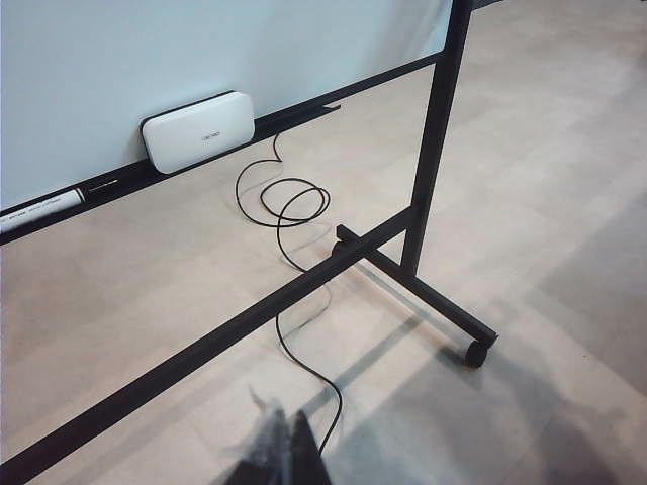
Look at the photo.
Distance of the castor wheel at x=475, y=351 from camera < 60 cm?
No
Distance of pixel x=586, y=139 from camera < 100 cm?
No
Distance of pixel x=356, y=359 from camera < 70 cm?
No
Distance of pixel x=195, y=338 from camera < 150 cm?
Yes
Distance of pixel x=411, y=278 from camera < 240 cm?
Yes
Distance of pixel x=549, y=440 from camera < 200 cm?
Yes
